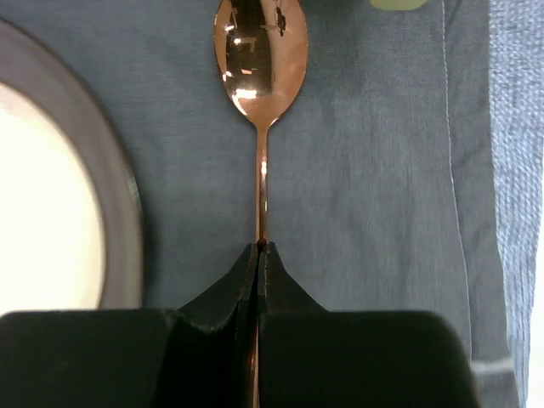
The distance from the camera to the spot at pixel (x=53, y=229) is 15.8 cm.
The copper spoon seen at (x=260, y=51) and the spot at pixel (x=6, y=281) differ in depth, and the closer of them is the copper spoon seen at (x=260, y=51).
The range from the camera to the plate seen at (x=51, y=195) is 15.6 cm.
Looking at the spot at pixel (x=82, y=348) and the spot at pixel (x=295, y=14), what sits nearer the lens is the spot at pixel (x=82, y=348).
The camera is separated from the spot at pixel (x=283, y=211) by 15.6 cm.
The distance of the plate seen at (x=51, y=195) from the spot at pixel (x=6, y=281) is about 5.1 cm.
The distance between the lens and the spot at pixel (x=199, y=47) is 15.0 cm.
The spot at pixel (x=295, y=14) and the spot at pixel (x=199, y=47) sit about 4.5 cm from each other.
